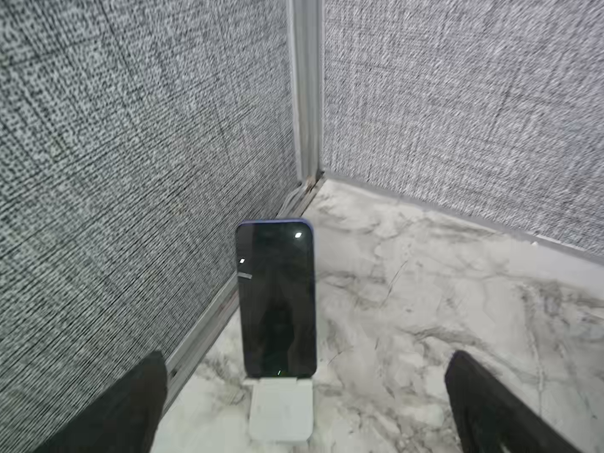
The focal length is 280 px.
Describe the move, relative to the hand, that would put the fingertips at the white phone stand at column 280, row 411. In millimeters, please.

23 millimeters to the left / 230 millimeters down / 117 millimeters forward.

How far is the dark phone at column 276, row 297 in front of your fingers, counting only the gripper's forward direction in millimeters?

139 millimeters.

My fingers vs the dark phone at column 276, row 297: how far apart, left to right in millimeters?

23 millimeters to the left.

